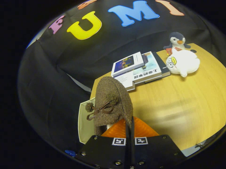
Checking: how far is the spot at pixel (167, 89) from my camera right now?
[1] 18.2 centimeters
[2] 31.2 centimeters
[2]

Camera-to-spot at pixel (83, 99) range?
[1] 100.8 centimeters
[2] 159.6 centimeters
[1]

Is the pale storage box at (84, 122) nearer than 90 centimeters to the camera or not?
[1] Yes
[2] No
[1]

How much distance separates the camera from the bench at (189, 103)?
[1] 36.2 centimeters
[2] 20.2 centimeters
[2]

